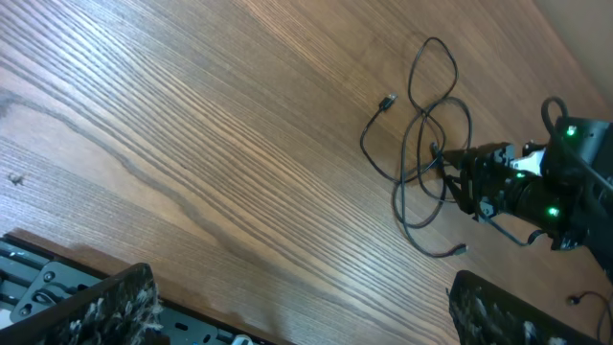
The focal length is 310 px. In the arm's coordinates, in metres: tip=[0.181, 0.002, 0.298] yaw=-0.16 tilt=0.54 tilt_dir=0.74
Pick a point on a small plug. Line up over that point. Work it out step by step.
Small plug: pixel (386, 103)
Where the gripper would land: (218, 188)
Offset right in the picture: about 0.245 m
Offset up in the picture: about 0.124 m
Picture right, in the arm's axes = (cos(yaw), sin(yaw)) = (cos(-0.16), sin(-0.16)) = (0.987, -0.159)
Picture up, in the arm's axes = (-sin(yaw), cos(yaw)) = (0.159, 0.987)
Move = offset right * picture right + offset up * picture up = 0.245 * (0.987, -0.159) + 0.124 * (0.159, 0.987) = (0.262, 0.083) m
Target = tip + move = (0.181, 0.002) + (0.262, 0.083) = (0.443, 0.085) m
Distance to move = sqrt(0.262^2 + 0.083^2) = 0.275 m
Lined up already (within 0.02 m)? 0.275 >= 0.02, so no
